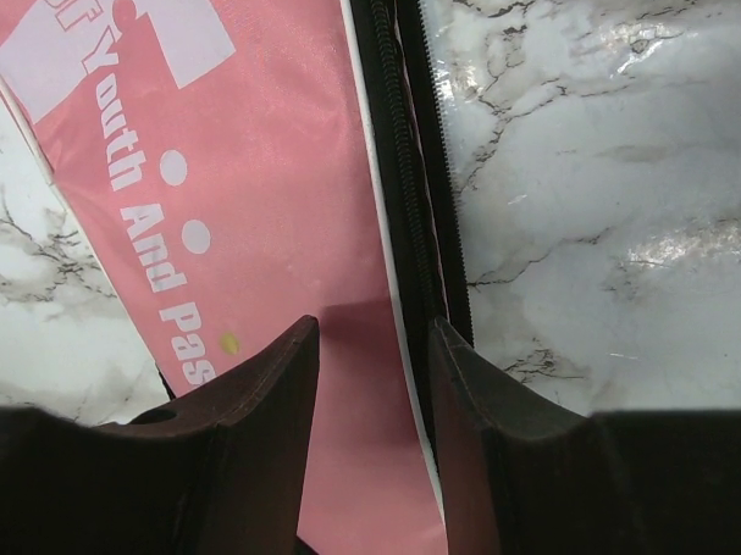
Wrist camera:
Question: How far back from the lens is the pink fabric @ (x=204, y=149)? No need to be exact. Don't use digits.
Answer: Fifteen centimetres

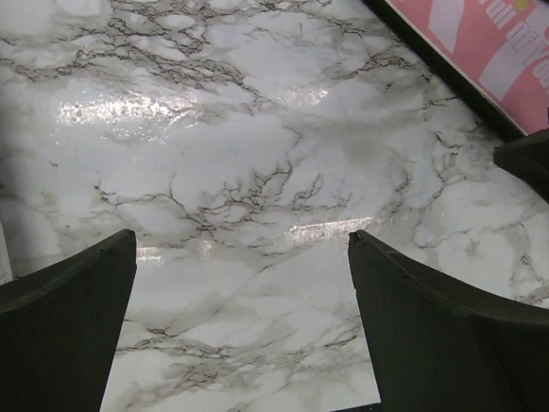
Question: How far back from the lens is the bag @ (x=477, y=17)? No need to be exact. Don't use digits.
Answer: Twenty-nine centimetres

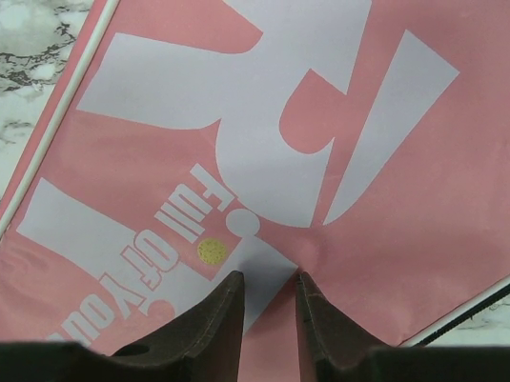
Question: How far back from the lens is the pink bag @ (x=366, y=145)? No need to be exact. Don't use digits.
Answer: Fourteen centimetres

